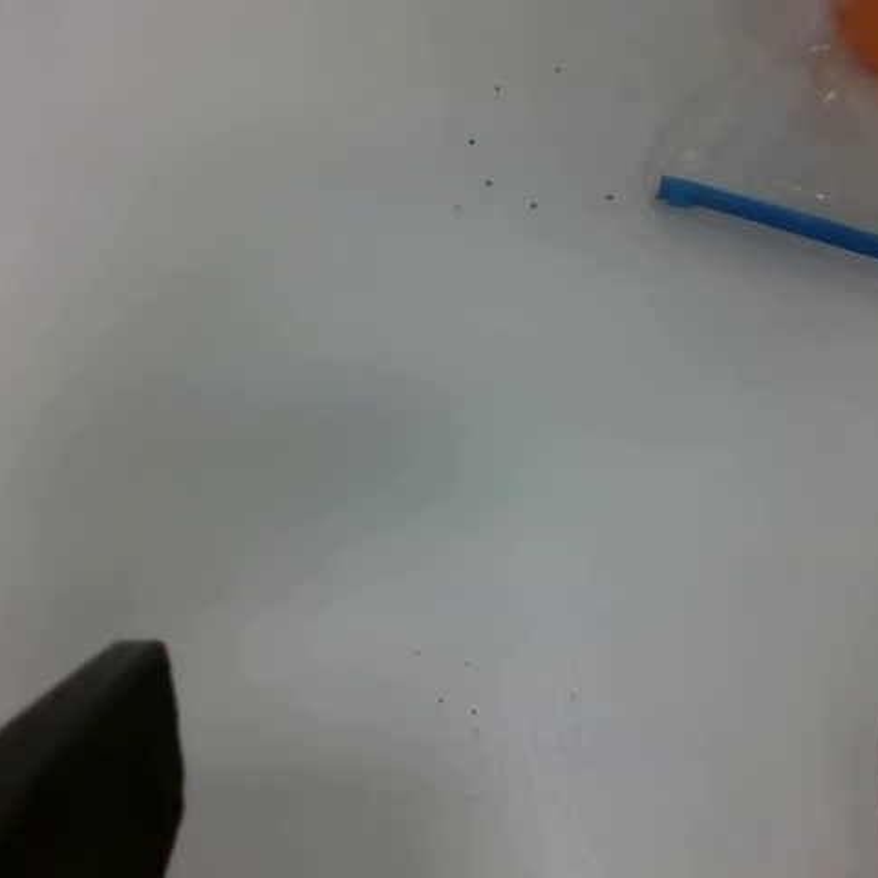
Left or right: where is the blue strip relative to the jaws?
Answer:
right
gripper pushed 20 inches where it points... still short of the blue strip?
Answer:
nope
